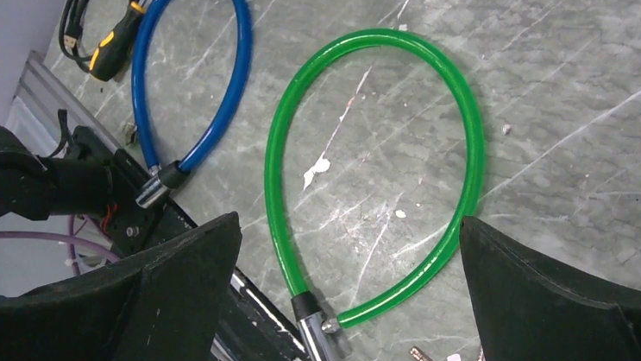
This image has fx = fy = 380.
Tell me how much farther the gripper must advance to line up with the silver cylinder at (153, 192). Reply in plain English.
The forward distance from the fingertips along the tool axis to the silver cylinder at (153, 192) is 149 mm.

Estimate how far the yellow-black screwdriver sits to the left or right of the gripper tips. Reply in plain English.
In the left-right direction, the yellow-black screwdriver is displaced from the claw by 288 mm left.

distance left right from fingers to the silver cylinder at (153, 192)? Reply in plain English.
Laterally, the silver cylinder at (153, 192) lies away from the gripper tips by 208 mm left.

